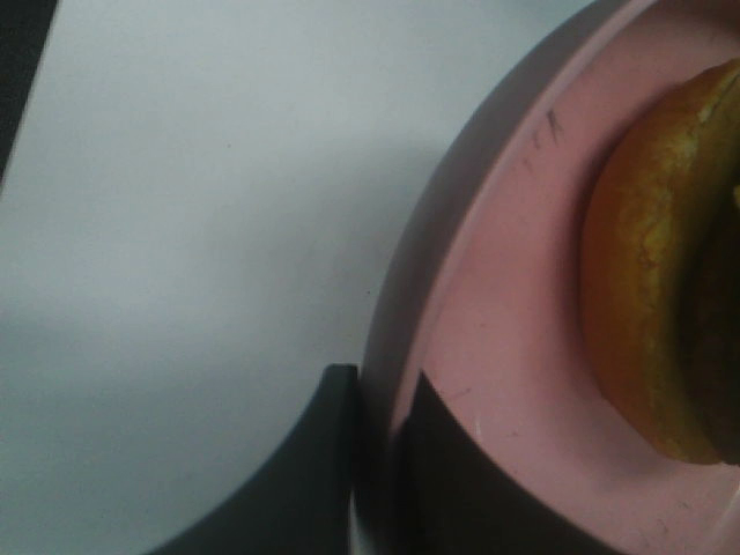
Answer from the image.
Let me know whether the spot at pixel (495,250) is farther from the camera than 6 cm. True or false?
true
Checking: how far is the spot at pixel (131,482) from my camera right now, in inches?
about 8.9 in
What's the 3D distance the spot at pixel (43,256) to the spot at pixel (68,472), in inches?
about 3.1 in
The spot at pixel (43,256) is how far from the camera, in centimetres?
about 19.9 cm
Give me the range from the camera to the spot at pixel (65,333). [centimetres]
about 20.6 cm
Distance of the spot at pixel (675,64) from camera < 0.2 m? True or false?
true
